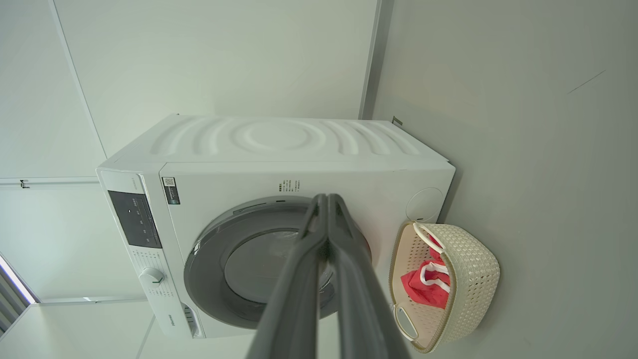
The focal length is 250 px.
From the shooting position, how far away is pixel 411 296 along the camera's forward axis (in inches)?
23.20

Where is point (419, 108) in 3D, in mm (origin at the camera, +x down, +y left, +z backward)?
(-305, -347, -819)

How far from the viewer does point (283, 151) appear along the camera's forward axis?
64.4 cm

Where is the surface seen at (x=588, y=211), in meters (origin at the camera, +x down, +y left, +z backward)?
(0.020, -0.419, -0.352)

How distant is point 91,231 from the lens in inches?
48.85

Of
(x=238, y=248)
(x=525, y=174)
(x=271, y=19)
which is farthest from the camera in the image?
(x=271, y=19)

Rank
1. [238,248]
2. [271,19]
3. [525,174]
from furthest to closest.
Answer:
[271,19] → [238,248] → [525,174]

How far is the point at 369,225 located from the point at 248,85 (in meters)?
0.771

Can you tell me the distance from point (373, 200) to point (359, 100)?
2.166 feet

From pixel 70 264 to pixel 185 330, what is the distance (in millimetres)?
1125

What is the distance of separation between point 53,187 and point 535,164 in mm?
1791

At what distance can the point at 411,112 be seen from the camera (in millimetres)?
872

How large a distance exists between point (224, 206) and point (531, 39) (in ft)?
2.325

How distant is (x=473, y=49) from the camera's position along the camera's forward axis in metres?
0.567

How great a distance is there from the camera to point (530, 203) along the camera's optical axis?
1.466 feet

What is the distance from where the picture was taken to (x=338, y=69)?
100.2 cm

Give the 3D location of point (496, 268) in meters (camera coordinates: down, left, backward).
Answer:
(0.148, -0.381, -0.504)

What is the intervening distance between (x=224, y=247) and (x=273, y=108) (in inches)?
27.00

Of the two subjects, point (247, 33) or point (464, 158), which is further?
point (247, 33)

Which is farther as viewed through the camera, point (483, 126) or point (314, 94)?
point (314, 94)

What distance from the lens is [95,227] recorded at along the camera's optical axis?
123.3cm

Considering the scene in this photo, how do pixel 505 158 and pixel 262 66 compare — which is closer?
pixel 505 158

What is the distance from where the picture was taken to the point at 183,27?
873 mm
